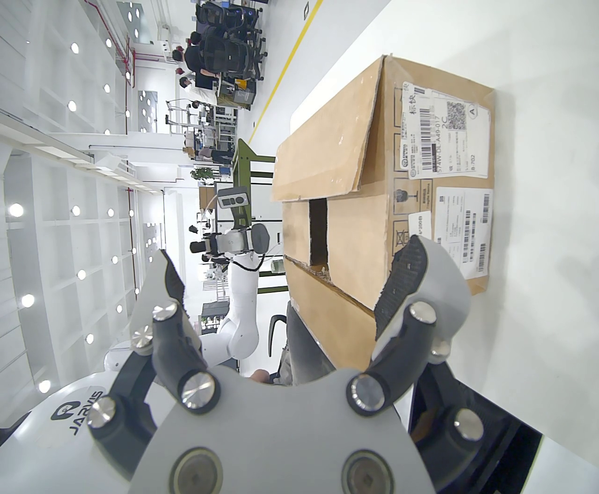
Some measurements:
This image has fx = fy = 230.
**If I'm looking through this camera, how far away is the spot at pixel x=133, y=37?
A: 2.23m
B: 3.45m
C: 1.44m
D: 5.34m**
D

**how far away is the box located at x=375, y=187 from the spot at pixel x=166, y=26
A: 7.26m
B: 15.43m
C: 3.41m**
A

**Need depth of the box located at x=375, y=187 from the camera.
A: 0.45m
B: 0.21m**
B

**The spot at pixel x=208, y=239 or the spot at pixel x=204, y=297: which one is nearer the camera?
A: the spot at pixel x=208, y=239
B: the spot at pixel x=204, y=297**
A

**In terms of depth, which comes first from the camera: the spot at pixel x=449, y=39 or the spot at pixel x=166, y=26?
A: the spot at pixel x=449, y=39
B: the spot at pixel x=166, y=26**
A

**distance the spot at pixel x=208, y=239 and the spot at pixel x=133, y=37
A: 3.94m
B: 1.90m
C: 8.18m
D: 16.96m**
C

